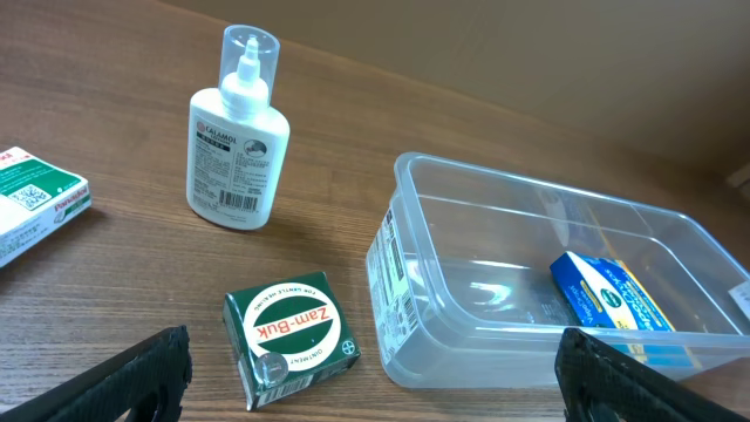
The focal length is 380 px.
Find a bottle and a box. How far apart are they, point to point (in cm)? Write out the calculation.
Bottle: pixel (238, 129), depth ≈ 22.5 cm
Box: pixel (295, 347), depth ≈ 21.0 cm
Difference in the image plane ≈ 12.9 cm
Depth difference = 22.5 - 21.0 = 1.5 cm
Straight-line distance = sqrt(difference in the image plane^2 + depth difference^2) = sqrt(12.9^2 + 1.5^2) = 13.0 cm
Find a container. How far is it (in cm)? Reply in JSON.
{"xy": [483, 224], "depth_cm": 31.9}
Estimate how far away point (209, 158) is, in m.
0.24
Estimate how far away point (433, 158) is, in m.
0.26
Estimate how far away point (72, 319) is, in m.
0.20
